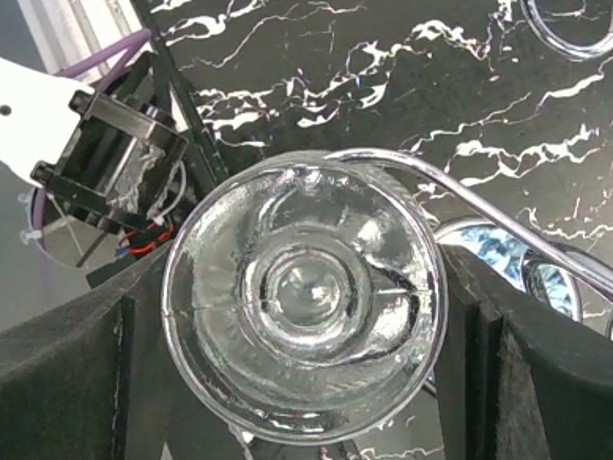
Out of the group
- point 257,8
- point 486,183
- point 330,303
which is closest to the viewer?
point 330,303

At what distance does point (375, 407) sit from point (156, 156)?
29.2 cm

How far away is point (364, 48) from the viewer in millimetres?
506

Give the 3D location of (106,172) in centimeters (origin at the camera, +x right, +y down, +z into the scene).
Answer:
(-11.9, -3.5, 37.5)

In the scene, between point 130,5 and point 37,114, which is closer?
point 37,114

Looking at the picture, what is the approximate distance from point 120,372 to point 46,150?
29.2cm

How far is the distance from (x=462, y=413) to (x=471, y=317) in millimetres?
24

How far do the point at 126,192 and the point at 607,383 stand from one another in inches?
13.81

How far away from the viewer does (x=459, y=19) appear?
19.76 inches

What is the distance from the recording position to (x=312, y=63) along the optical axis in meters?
0.508

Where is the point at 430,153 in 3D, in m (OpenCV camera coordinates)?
(0.101, -0.062, 0.493)

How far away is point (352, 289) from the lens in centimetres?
12.6

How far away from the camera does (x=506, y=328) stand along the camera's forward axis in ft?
0.304

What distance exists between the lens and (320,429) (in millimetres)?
123

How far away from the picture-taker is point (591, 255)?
470 millimetres

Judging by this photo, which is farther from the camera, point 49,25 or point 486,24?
point 49,25

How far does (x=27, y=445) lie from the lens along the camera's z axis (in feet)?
0.239
